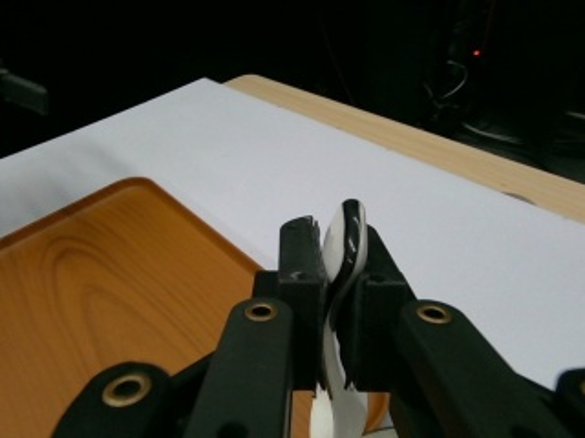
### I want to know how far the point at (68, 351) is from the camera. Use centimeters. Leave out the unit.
30.3

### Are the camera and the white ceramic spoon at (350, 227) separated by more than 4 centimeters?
yes

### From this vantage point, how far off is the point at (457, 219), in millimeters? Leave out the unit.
379

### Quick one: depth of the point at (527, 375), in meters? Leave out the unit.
0.262

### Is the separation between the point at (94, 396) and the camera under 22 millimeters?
no

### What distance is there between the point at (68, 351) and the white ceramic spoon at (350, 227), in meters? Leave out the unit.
0.307

